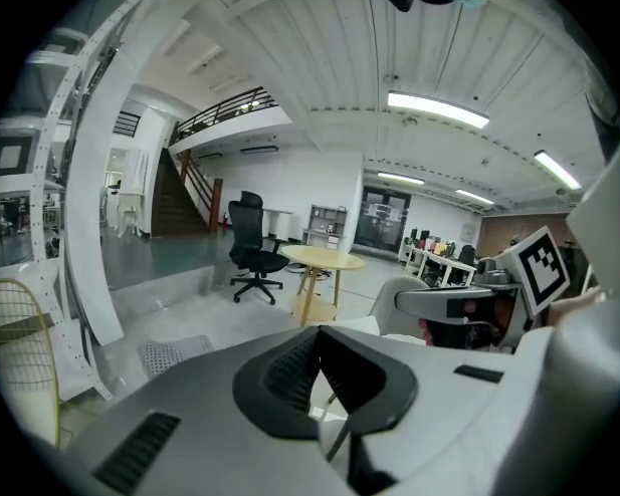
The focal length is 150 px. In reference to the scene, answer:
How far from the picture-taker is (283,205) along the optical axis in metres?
3.957

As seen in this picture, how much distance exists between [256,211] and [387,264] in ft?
14.075

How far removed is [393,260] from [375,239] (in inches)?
40.16

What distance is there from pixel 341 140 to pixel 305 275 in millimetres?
3357

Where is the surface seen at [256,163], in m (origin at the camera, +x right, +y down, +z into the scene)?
(-1.598, -2.538, 4.116)

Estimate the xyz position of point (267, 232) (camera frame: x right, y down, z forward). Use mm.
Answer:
(-1144, -423, 4055)

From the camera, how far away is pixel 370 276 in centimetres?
310.8

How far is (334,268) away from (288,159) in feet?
13.032

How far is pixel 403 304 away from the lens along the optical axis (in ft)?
0.504

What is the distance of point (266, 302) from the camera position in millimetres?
1582

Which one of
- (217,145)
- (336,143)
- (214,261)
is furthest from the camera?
(217,145)

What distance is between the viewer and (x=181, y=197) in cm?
334.8

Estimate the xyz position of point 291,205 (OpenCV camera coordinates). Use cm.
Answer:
(-47.3, -111.3, 388.4)

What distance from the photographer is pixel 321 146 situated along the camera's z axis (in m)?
3.277

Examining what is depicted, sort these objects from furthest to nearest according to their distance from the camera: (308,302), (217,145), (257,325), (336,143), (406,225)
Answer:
(406,225) > (217,145) > (336,143) > (257,325) > (308,302)

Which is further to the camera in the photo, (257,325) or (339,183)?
(339,183)

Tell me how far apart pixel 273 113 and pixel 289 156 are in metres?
1.361

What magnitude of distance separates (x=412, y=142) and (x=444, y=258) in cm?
236.6

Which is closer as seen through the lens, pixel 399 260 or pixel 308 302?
pixel 308 302

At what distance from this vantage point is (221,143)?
366.6cm

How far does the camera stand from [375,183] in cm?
484.4

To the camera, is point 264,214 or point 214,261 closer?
point 214,261

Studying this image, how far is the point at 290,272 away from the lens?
2.598 metres
